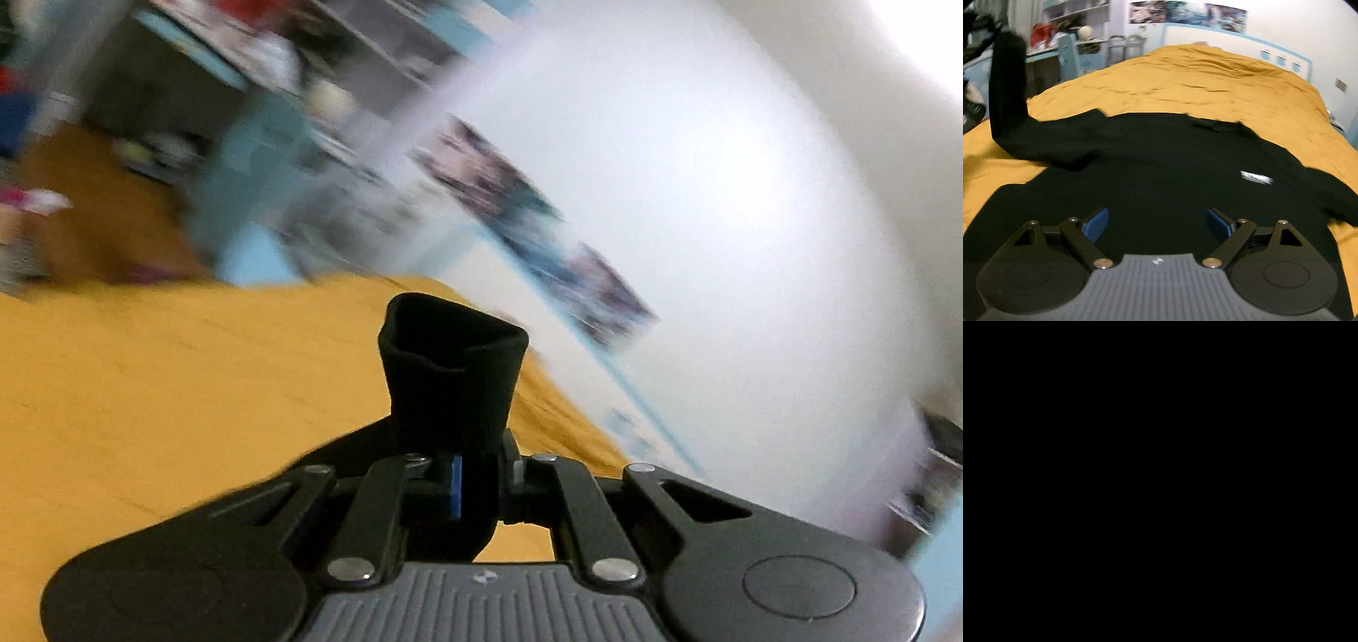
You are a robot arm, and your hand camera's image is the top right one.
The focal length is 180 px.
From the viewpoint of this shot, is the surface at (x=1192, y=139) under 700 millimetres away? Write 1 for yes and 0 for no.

1

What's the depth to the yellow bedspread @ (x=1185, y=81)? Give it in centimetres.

about 96 centimetres

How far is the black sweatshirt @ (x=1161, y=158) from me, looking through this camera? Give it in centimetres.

about 33 centimetres

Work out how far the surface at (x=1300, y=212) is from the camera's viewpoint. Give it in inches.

about 10 inches

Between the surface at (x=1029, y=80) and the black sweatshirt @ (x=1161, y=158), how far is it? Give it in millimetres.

about 2689 millimetres

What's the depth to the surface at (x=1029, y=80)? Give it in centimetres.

about 190 centimetres

